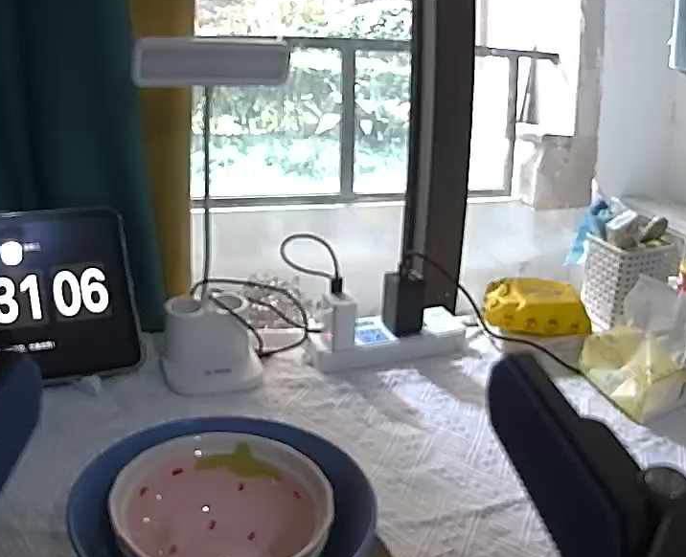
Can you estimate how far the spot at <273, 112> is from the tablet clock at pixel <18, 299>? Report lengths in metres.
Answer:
1.715 m
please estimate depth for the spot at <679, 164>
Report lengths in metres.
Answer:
2.433 m
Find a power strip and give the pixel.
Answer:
<388, 345>
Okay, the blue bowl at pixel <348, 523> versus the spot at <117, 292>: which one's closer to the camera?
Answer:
The blue bowl at pixel <348, 523>
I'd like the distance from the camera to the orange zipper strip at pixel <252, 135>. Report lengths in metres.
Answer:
Not in view
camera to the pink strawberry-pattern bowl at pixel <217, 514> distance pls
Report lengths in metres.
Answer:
0.344 m
